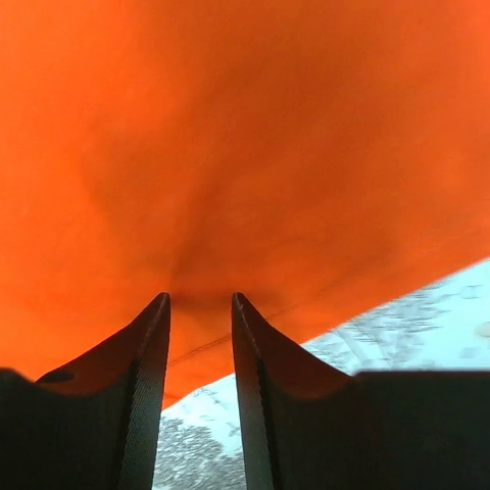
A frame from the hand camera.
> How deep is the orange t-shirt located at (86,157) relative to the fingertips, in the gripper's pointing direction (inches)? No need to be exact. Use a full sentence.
The forward distance from the fingertips along the gripper's pointing direction to the orange t-shirt located at (86,157) is 1 inch.
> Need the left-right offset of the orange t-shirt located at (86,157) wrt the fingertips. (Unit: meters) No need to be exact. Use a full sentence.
The left-right offset of the orange t-shirt located at (86,157) with respect to the end effector is 0.04 meters to the left.
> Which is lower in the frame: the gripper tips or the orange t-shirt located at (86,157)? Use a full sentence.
In the frame, the gripper tips appear lower than the orange t-shirt located at (86,157).
